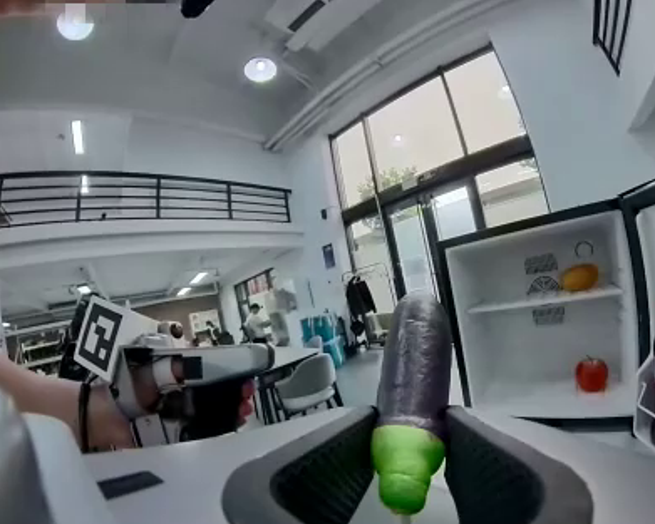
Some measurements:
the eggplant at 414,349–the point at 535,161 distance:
3.59 metres
